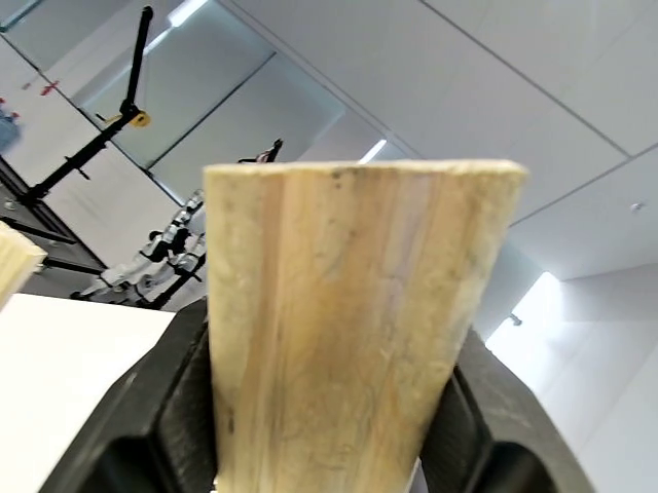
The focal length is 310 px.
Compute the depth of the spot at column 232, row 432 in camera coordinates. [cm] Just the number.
6.5

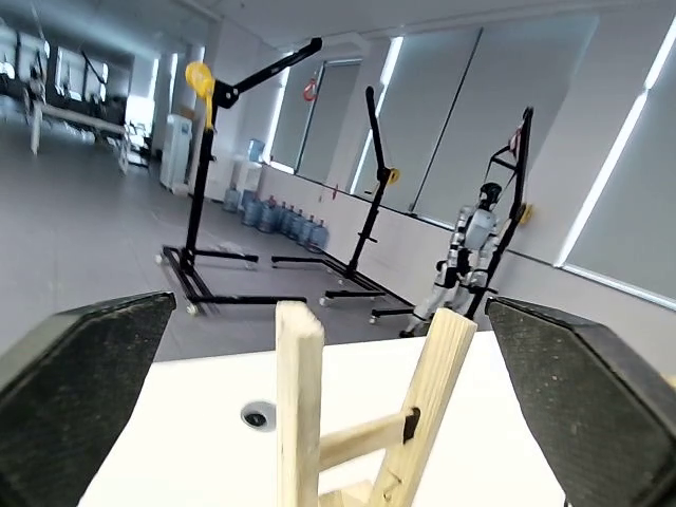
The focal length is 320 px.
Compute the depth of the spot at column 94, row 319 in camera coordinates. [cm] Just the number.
6.6

